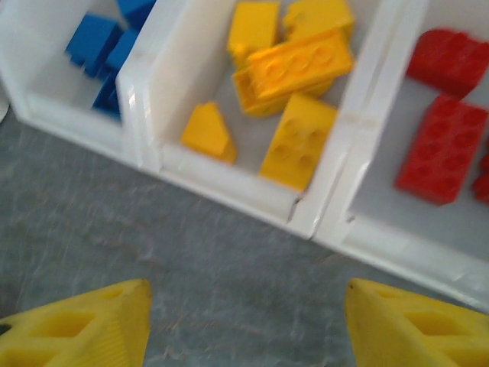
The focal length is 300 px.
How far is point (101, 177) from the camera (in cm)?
24.4
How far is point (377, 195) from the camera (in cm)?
20.2
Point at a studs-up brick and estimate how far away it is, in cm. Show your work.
Location: (433, 172)
Opposite edges: (422, 198), (463, 103)
Size in the image = √((463 − 422)² + (198 − 103)²) = 103 px
Physical size ≈ 6.6 cm
Depth = focal length × physical size ÷ size in the image = 300 × 6.6 ÷ 103 = 19.2 cm
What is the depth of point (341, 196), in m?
0.149
